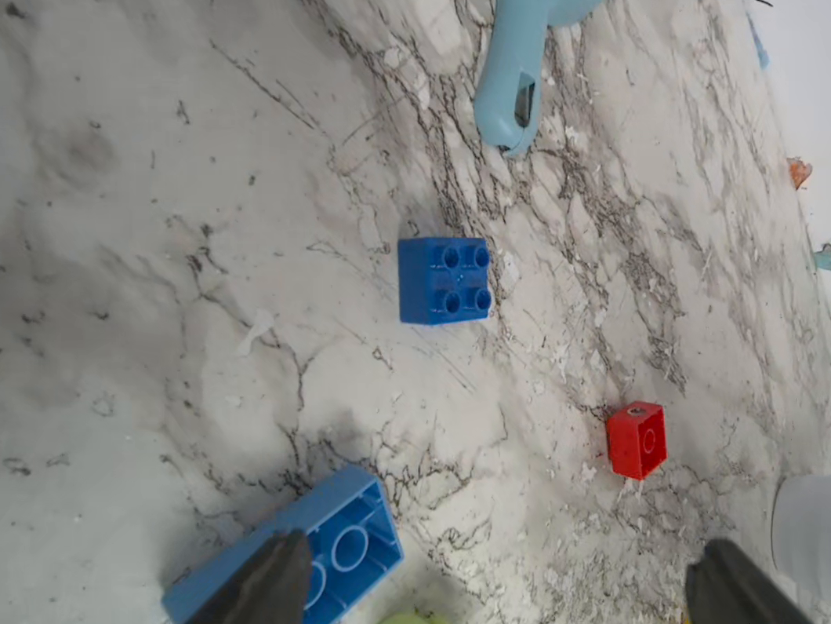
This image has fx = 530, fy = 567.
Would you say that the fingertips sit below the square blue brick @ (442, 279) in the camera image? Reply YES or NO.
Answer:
YES.
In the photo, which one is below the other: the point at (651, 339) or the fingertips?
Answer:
In the photo, the fingertips are below the point at (651, 339).
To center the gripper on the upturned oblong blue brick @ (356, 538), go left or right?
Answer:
That's left.
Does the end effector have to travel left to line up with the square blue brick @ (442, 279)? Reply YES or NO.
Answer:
YES
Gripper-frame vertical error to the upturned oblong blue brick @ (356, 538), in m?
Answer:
The gripper's vertical error to the upturned oblong blue brick @ (356, 538), expressed in its own frame, is 0.064 meters down.
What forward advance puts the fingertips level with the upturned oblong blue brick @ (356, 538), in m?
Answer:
The upturned oblong blue brick @ (356, 538) is 0.052 meters ahead.
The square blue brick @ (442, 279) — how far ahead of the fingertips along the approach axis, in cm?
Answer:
Looks like 11.6 centimeters.
